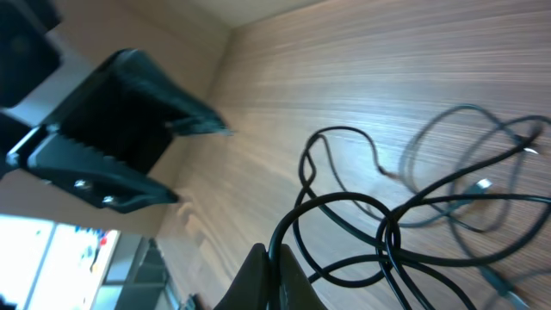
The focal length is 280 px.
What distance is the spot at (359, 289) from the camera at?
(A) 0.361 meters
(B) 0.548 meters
(A) 0.361 meters
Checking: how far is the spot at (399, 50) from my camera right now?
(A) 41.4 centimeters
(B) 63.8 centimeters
(A) 41.4 centimeters
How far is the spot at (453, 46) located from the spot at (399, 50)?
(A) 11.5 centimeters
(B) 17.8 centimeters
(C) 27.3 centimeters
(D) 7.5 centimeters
(D) 7.5 centimeters
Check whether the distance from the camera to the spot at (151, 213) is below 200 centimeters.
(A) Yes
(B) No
(A) Yes
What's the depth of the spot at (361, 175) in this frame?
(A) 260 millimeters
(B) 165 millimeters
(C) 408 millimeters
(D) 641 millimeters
(C) 408 millimeters
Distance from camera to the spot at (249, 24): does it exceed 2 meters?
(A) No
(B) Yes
(A) No
